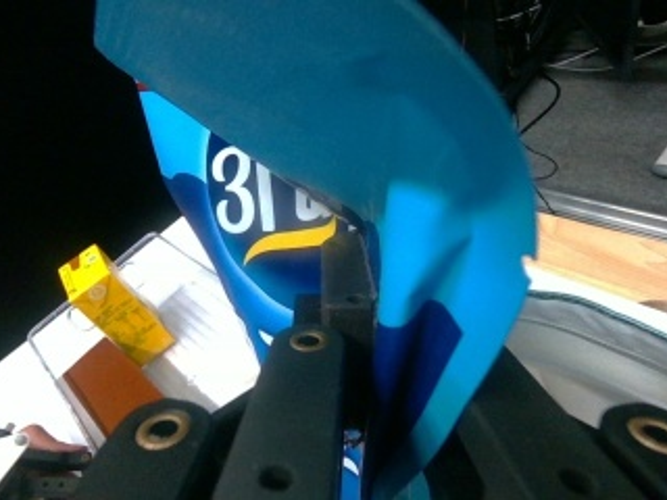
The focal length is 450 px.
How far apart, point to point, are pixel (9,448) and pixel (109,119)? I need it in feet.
3.5
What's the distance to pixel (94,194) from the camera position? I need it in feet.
4.0
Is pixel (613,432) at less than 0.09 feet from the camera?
nope
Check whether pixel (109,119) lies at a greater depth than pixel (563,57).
nope
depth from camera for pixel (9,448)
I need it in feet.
0.9
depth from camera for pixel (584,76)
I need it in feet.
5.6
